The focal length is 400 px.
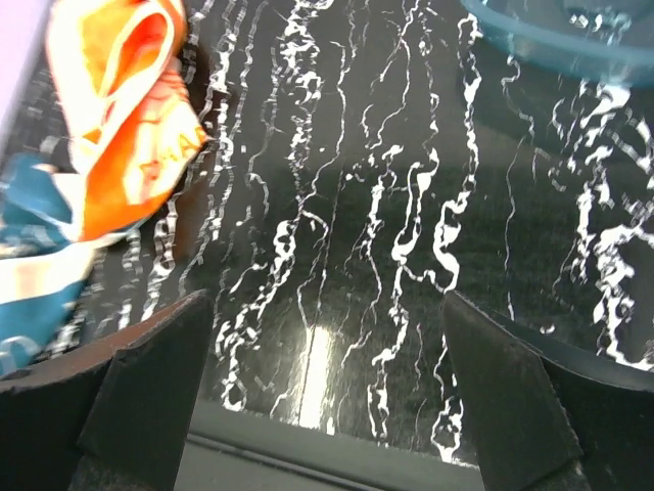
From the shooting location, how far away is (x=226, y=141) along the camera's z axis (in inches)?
19.53

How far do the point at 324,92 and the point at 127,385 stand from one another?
44.0cm

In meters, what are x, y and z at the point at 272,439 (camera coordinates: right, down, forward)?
(-0.057, 0.185, 0.388)

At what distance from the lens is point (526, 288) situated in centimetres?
35.1

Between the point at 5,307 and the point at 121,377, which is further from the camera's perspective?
the point at 5,307

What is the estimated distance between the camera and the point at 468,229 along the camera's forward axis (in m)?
0.379

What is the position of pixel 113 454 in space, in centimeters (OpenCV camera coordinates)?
(-4.5, 4.3, 8.2)

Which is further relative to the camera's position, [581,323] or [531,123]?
[531,123]

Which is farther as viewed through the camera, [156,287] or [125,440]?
[156,287]

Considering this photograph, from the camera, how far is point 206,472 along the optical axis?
15.61 inches

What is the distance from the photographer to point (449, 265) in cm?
37.6

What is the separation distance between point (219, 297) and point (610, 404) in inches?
16.49

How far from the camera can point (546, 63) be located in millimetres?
387

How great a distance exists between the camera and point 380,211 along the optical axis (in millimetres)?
411

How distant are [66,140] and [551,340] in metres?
0.693

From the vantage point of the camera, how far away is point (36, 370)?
80 millimetres

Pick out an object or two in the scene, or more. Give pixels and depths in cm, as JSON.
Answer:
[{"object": "teal towel", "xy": [32, 266], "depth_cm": 48.8}, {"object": "orange towel", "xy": [124, 132], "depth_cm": 45.9}]

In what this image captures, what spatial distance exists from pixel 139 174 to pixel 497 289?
16.00 inches
